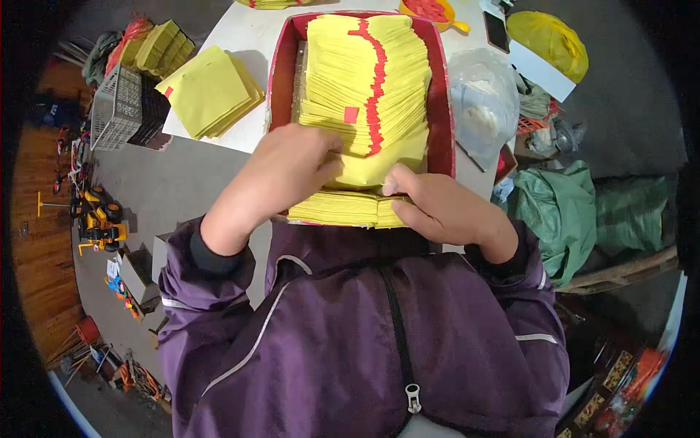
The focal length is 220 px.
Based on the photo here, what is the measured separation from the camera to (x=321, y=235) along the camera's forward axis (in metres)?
0.391

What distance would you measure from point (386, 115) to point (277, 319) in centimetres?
27.5

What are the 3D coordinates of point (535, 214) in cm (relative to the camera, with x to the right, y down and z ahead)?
(66.0, -1.0, 61.2)

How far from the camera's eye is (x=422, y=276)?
23.7 cm

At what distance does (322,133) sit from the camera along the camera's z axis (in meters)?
0.196

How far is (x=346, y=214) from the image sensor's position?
0.909 feet

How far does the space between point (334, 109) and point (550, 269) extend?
928 millimetres

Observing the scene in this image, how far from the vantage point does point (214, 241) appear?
6.87 inches

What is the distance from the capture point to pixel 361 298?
217 millimetres

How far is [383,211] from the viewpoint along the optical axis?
0.927ft

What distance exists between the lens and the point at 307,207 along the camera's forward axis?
271mm

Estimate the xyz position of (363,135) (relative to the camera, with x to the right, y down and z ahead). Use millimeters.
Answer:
(13, -107, 277)

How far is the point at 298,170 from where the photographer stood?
0.185 meters

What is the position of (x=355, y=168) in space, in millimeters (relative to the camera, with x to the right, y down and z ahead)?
(2, -62, 280)
